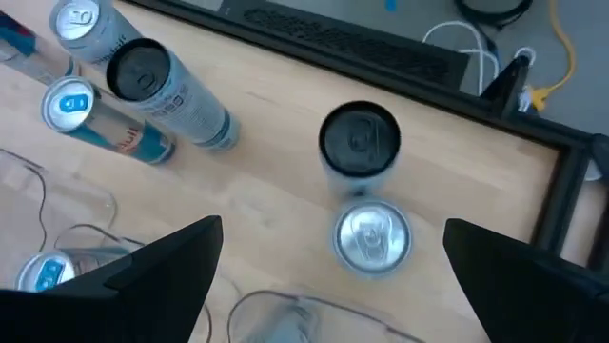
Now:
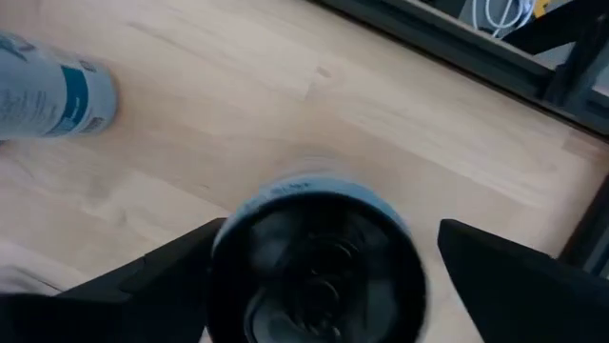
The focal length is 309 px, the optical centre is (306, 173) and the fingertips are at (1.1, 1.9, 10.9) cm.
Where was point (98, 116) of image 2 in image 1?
[230, 138]
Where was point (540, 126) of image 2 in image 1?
[498, 138]
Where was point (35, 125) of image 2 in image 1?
[207, 134]
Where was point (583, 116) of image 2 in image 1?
[519, 126]
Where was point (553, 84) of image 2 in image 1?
[493, 108]
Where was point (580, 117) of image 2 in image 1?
[516, 126]
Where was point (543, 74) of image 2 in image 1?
[488, 104]
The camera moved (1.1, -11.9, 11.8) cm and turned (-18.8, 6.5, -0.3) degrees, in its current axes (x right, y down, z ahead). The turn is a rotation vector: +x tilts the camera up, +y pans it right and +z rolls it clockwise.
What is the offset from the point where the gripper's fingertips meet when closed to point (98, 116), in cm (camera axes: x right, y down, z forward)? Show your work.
In image 1: (230, 138)
Lens distortion: small
Corrected for the turn = (230, 138) rotated by (18.8, -6.5, 0.3) degrees = (182, 23)
Parallax in y = 23 - 116 = -93 px
Pixels from centre = 23 - 173 = -150 px
Depth = (focal length * move down - pixels from centre * move ahead) / parallax = (309 * (-11.9) - (-150) * 11.8) / (-93) = (-3677.1 - (-1770)) / (-93) = -1907.1 / (-93) = 20.5 cm
Right of the camera: about -14.0 cm
Down from the camera: about -3.8 cm
From the fingertips = (right, down, depth) - fingertips = (-14.0, -3.8, 20.5) - (1.1, 1.9, 10.9) = (-15.1, -5.7, 9.6) cm
Between the fingers? no
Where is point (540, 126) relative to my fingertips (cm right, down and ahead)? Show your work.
In image 1: (498, 138)
Lens distortion: small
Corrected for the turn = (498, 138) rotated by (18.8, -6.5, 0.3) degrees = (468, 34)
Parallax in y = 34 - 126 = -92 px
Pixels from centre = 34 - 173 = -139 px
Depth = (focal length * move down - pixels from centre * move ahead) / parallax = (309 * (-11.9) - (-139) * 11.8) / (-92) = (-3677.1 - (-1640.2)) / (-92) = -2036.9 / (-92) = 22.1 cm
Right of the camera: about 16.9 cm
Down from the camera: about -3.4 cm
From the fingertips = (right, down, depth) - fingertips = (16.9, -3.4, 22.1) - (1.1, 1.9, 10.9) = (15.8, -5.3, 11.2) cm
Between the fingers? no
